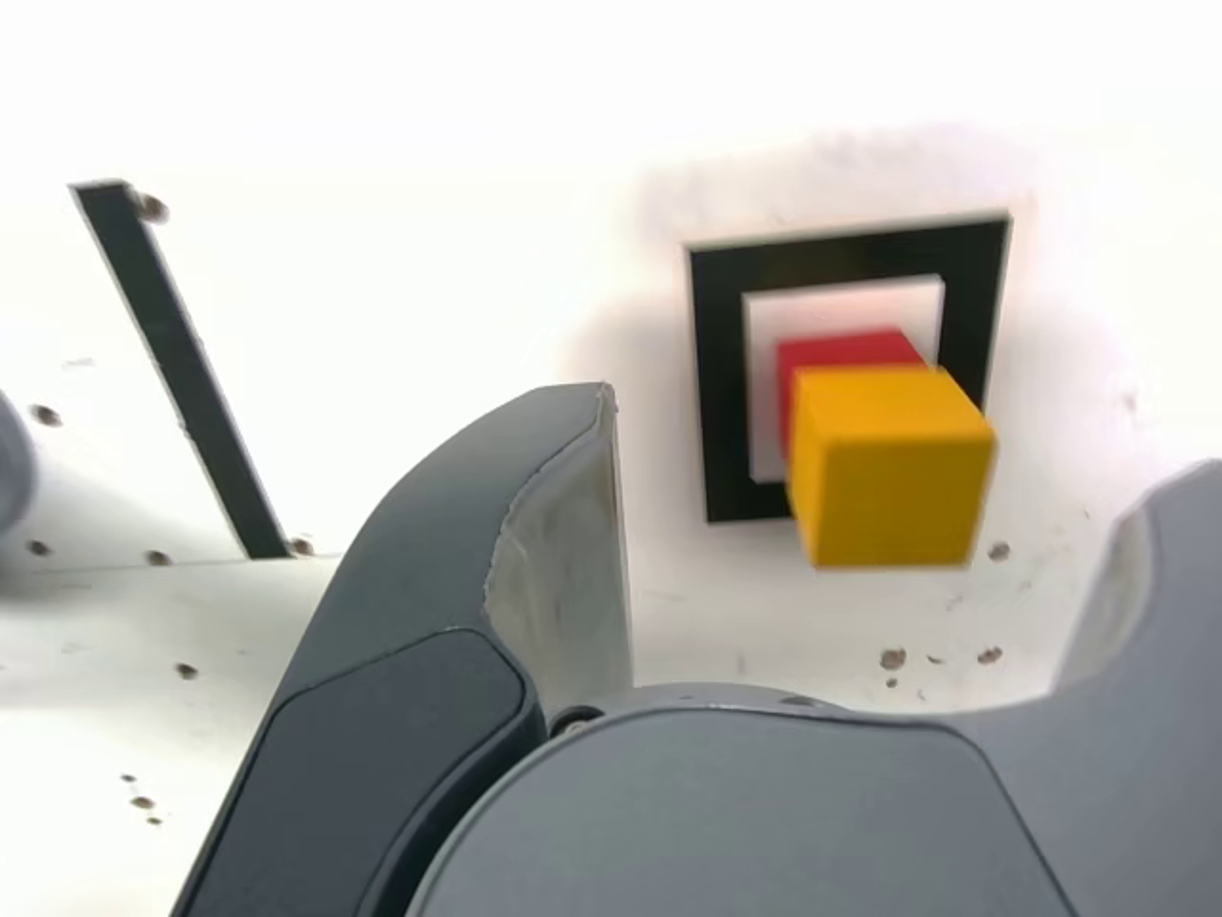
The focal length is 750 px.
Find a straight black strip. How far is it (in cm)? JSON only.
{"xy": [176, 363], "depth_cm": 26.3}
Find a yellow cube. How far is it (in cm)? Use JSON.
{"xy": [886, 465], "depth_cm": 18.2}
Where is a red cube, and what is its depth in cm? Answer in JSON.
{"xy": [842, 354], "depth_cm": 23.5}
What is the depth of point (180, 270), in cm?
24.6
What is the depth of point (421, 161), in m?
0.224
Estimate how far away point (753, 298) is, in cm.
24.0
